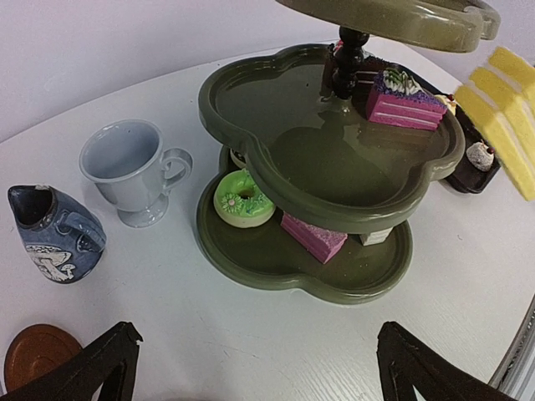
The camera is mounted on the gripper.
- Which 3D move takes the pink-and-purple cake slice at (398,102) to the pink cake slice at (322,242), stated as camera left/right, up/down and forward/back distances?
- Left 5.6 centimeters, down 12.5 centimeters, forward 6.0 centimeters
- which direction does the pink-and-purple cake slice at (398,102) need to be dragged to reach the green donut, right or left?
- Left
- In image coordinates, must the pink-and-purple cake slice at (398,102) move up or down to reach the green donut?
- Down
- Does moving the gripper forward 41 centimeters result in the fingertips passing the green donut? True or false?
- True
